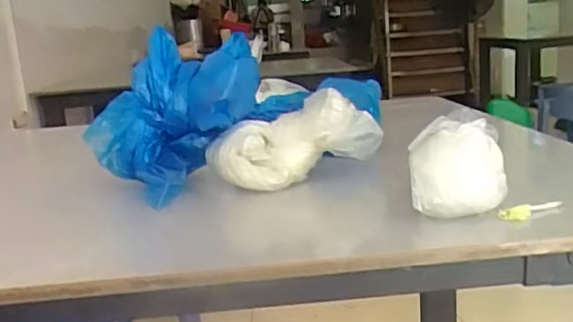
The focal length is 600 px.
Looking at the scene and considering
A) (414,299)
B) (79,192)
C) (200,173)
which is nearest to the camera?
(200,173)

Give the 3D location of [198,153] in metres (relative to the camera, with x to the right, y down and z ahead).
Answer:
(-0.079, -0.007, 0.538)

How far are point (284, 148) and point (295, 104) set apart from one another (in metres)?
0.06

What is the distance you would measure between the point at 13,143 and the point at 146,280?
3.991 ft

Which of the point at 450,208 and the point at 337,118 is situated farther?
the point at 337,118

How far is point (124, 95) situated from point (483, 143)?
301 mm

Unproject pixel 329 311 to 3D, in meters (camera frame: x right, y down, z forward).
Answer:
(0.132, 0.464, 1.859)

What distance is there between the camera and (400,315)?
176.4cm

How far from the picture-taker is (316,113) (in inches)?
20.60

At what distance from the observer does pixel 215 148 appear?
0.51 meters

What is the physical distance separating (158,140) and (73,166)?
0.98 meters

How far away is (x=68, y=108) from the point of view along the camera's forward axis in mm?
1886

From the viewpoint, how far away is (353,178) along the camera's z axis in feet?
1.75

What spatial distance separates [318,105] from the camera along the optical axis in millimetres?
527

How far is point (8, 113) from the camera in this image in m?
1.48

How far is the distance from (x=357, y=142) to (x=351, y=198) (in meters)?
0.05

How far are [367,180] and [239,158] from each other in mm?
119

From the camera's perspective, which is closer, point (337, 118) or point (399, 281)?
point (399, 281)

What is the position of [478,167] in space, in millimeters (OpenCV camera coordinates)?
(124, 4, 390)

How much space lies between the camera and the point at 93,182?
138.5cm

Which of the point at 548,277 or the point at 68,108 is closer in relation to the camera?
the point at 548,277

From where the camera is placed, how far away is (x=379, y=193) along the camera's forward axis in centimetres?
52.9

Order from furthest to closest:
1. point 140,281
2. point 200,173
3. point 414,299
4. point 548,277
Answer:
1. point 414,299
2. point 200,173
3. point 548,277
4. point 140,281
